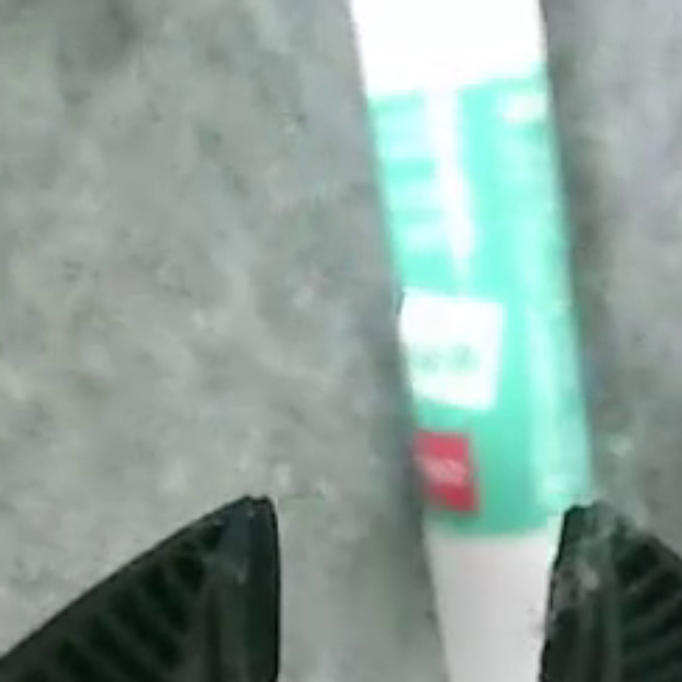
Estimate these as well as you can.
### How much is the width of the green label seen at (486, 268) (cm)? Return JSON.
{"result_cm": 1.9}

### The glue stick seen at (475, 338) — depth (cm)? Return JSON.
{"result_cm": 13.7}

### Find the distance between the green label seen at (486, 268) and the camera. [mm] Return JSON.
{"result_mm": 136}

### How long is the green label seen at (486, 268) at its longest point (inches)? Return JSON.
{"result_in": 1.9}

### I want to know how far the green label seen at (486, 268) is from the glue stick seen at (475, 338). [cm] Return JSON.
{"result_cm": 0.8}

